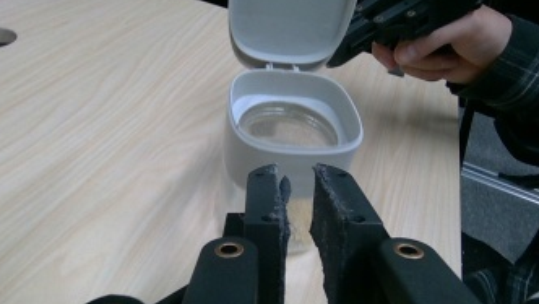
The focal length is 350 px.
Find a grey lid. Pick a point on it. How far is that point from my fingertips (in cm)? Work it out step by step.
Where the fingertips would meet: at (296, 195), depth ≈ 11.4 cm
Grey lid: at (288, 12), depth ≈ 21.1 cm
Forward = object depth − fingertip depth = 21.1 − 11.4 = 9.7 cm
Right of the fingertips ≈ 0.3 cm
Down from the fingertips ≈ -10.4 cm
Straight-line distance = √(forward² + right² + down²) = √(9.7² + 0.3² + (-10.4)²) = 14.2 cm
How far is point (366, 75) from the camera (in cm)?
45.0
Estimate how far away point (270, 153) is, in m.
0.174
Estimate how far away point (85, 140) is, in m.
0.301
